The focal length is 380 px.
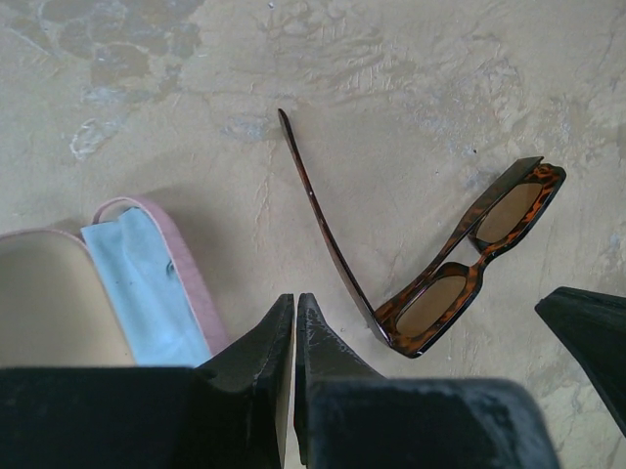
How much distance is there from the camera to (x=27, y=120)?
0.609ft

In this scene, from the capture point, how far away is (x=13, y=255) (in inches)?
6.74

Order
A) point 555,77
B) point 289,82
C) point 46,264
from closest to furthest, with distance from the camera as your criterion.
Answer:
1. point 46,264
2. point 289,82
3. point 555,77

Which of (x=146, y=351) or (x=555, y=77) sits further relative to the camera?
(x=555, y=77)

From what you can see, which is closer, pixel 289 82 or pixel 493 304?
pixel 289 82

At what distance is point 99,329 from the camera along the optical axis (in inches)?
7.85

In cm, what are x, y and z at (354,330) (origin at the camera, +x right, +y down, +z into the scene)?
(2.3, 5.8, 23.7)

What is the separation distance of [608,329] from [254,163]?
0.591 feet

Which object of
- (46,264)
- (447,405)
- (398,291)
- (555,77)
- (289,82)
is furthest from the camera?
(555,77)

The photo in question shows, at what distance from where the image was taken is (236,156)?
213 millimetres

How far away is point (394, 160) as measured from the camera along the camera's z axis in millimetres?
237

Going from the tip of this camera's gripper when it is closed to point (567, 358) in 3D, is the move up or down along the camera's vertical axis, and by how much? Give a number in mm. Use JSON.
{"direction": "down", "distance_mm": 66}

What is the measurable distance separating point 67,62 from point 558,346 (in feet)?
1.183

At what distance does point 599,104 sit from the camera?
0.276 m

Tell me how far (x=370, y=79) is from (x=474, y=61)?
0.076m

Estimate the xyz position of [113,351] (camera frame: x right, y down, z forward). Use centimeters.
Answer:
(-10.9, 6.1, 20.2)

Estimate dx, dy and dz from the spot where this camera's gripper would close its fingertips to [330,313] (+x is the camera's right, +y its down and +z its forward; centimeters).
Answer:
(1.6, 2.1, 8.4)

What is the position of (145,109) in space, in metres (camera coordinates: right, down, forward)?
(-0.091, -0.067, 0.199)

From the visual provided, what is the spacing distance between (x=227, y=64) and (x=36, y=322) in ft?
0.552

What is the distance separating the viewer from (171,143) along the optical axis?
20.4 centimetres

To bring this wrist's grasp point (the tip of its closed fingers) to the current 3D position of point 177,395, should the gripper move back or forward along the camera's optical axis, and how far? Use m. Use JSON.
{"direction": "back", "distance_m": 0.116}

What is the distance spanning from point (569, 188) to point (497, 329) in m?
0.116

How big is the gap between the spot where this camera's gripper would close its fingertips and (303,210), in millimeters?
87

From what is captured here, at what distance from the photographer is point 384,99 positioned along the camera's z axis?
0.766ft

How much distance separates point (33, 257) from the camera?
0.185m
